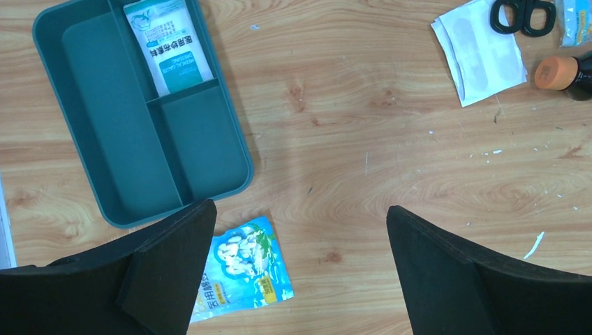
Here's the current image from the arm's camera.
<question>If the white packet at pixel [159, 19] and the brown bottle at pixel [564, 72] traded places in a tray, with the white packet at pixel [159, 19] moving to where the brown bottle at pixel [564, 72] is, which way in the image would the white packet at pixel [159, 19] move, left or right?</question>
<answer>Right</answer>
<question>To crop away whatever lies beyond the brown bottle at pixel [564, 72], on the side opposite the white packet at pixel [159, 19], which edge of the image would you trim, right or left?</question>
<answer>Right</answer>
